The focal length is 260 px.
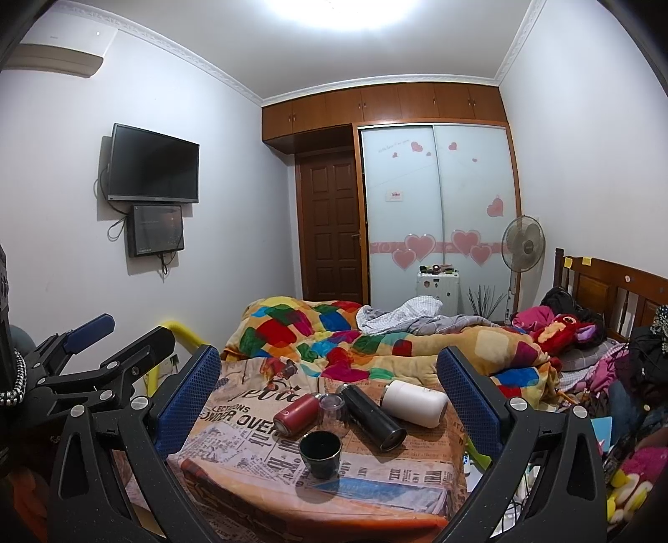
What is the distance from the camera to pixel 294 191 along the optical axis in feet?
10.41

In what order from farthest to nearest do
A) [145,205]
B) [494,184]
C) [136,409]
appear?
[494,184], [145,205], [136,409]

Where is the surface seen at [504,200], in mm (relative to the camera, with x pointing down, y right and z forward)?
(-701, 1655, 1896)

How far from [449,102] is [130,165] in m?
2.65

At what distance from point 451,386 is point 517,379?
2.640ft

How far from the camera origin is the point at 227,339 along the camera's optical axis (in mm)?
2015

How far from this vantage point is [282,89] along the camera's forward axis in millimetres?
2169

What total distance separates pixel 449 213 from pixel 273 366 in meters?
2.01

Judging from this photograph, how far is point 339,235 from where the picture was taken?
311.2 centimetres

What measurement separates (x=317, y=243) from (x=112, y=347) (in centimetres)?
257.8

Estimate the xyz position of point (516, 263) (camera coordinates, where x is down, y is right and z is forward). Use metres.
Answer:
(-0.095, 1.423, 1.544)

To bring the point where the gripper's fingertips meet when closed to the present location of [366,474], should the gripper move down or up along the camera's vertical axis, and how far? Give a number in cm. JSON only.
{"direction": "down", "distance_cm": 33.0}

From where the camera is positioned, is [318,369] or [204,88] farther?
[204,88]

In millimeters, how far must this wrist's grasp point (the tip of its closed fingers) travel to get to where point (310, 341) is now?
1061

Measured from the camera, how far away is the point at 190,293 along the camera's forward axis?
1645mm

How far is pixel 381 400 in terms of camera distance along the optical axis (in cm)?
51.9

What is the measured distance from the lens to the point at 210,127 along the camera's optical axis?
1.70m

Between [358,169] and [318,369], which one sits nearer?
[318,369]

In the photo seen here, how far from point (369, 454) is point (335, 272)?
2.82 m

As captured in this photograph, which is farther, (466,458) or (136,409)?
(466,458)

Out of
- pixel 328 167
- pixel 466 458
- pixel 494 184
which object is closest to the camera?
pixel 466 458

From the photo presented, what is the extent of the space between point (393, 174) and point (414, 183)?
0.22 metres

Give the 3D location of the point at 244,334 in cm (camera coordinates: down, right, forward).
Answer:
(26.8, -37.5, 112.7)

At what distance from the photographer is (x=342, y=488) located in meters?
0.34

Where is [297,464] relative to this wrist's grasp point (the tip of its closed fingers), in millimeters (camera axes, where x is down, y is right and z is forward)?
(334, -57, 280)

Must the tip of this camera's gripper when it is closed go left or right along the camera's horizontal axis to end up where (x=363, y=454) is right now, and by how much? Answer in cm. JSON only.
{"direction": "right", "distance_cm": 7.5}

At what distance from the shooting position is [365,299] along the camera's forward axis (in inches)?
97.62
